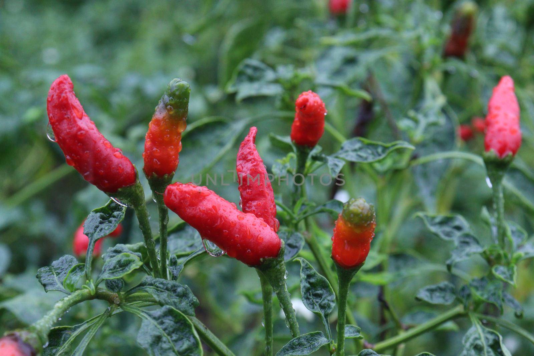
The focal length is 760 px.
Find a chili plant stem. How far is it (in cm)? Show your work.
Position in the image: (65, 306)
Endpoints: (31, 330), (105, 290)
Apparent span = sqrt((105 - 31)**2 + (330 - 290)**2) = 84 px
Actual span ~ 2.2 cm
Depth = focal length * actual span / apparent span = 760 * 2.2 / 84 = 19.9 cm
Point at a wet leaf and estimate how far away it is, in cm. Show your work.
Position in the image: (438, 293)
Endpoints: (415, 297), (455, 292)
Apparent span = sqrt((455 - 415)**2 + (297 - 292)**2) = 40 px
Actual span ~ 1.4 cm
Depth = focal length * actual span / apparent span = 760 * 1.4 / 40 = 26.6 cm
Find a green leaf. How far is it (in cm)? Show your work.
Position in the image: (369, 150)
Endpoints: (331, 155), (413, 146)
Apparent span = sqrt((413 - 331)**2 + (155 - 146)**2) = 82 px
Actual span ~ 2.7 cm
Depth = focal length * actual span / apparent span = 760 * 2.7 / 82 = 25.0 cm
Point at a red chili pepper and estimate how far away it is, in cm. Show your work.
Position in the image: (86, 141)
Endpoints: (50, 87), (119, 188)
Apparent span = sqrt((119 - 50)**2 + (188 - 87)**2) = 122 px
Actual span ~ 3.3 cm
Depth = focal length * actual span / apparent span = 760 * 3.3 / 122 = 20.6 cm
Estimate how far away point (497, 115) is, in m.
0.27
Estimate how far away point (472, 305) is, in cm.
26.6
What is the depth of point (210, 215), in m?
0.21
